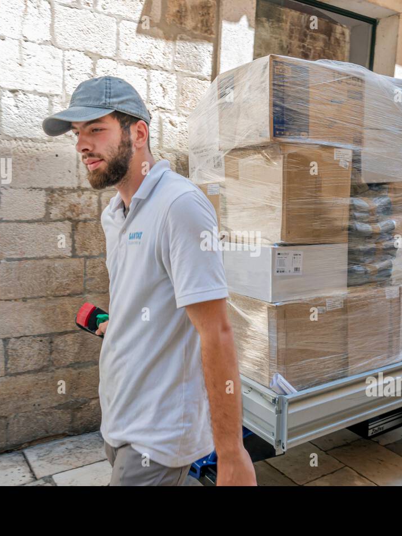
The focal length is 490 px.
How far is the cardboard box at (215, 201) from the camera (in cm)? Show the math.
Endpoints: (198, 184), (220, 226)
True size ≈ 31.1 cm
Size in the image = √((220 − 198)² + (226 − 184)²) = 47 px
Distance from the camera = focal length × true size ÷ size in the image = 490 × 31.1 ÷ 47 = 324.2 cm
